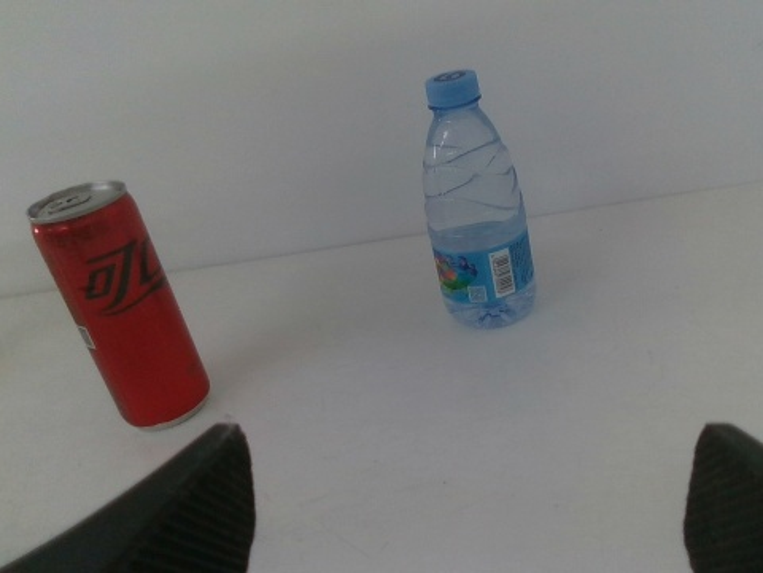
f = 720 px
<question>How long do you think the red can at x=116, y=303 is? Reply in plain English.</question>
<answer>0.155 m.</answer>
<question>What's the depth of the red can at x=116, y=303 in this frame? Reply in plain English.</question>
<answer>I'd estimate 0.410 m.</answer>
